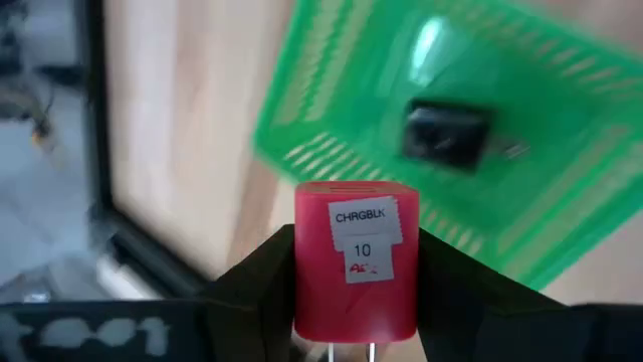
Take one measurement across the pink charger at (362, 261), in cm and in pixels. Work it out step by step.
Real size ≈ 3.0 cm
Opposite edges: (296, 261), (416, 262)
Apparent size = √((416 − 296)² + (262 − 261)²) = 120 px
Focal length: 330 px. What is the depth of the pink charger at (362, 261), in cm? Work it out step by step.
Depth = focal length × real size ÷ apparent size = 330 × 3.0 ÷ 120 = 8.2 cm
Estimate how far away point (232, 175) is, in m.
0.30
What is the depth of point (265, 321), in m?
0.07
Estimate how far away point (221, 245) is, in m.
0.35
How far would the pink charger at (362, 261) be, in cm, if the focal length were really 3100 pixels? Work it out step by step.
Depth = focal length × real size ÷ apparent size = 3100 × 3.0 ÷ 120 = 77.5 cm
